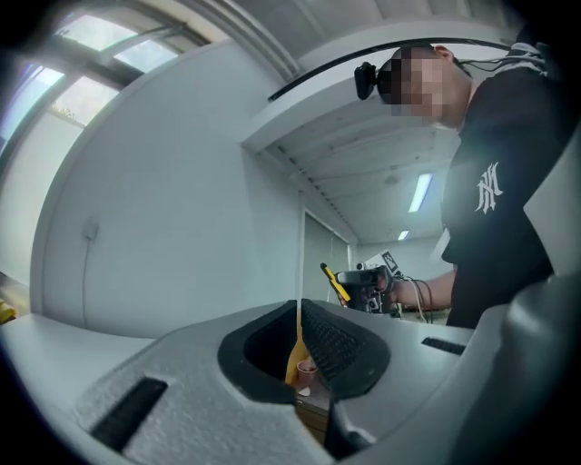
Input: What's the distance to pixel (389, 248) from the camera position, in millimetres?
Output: 4740 millimetres
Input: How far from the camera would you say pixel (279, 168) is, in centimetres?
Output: 166.6 centimetres
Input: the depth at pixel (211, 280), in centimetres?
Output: 92.7 centimetres
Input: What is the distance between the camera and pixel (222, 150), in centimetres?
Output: 107.0 centimetres
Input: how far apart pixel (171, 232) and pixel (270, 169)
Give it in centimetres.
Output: 127.3 centimetres
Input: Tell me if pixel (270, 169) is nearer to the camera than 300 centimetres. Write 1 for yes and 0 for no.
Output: 1
